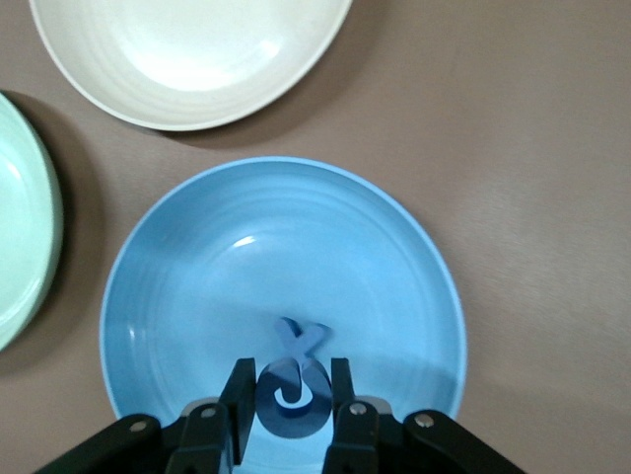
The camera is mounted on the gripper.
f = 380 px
depth at the blue letter at pixel column 289, row 396: 14.2 cm.
the point at column 581, row 425 depth (from camera): 20.0 cm.
camera-to-point at column 434, row 115 distance: 21.3 cm.
the point at column 311, row 230 distance from lens: 21.9 cm.
